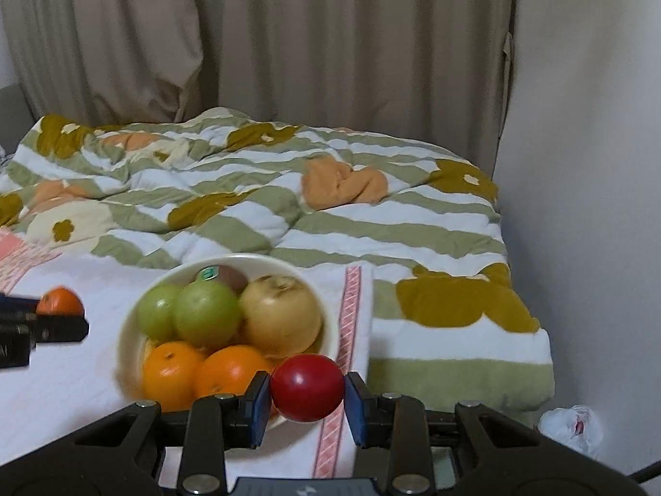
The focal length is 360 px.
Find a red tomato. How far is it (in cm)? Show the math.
Position in the image: (306, 384)
Edges: (306, 354), (306, 422)
Apparent size = 422 - 354 = 68 px
Real size ≈ 2.8 cm
Distance from the camera = focal length × real size / apparent size = 360 × 2.8 / 68 = 14.8 cm
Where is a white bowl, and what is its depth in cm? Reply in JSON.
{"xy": [253, 265], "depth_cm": 36.4}
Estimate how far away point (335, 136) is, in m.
1.11
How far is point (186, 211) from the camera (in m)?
0.79
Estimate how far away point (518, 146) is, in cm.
90.4
